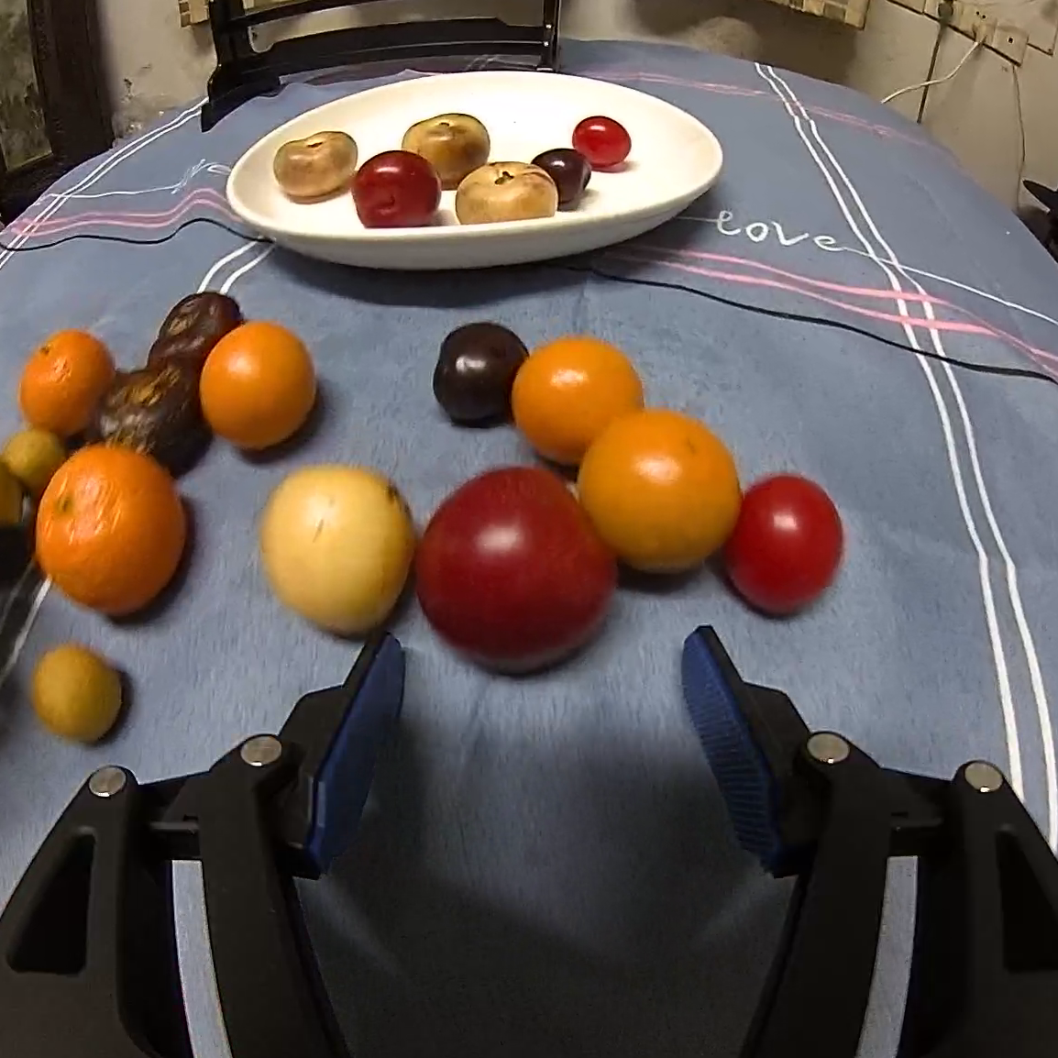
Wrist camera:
Suppose the picture is spun 180°: on which side of the big red fruit near <515, 567> does the pale yellow fruit near <336, 546> land, left or right?
Answer: Right
When adding a border on one side to centre the pale yellow fruit near <336, 546>, which side is left without a border, left or right?
Answer: Right
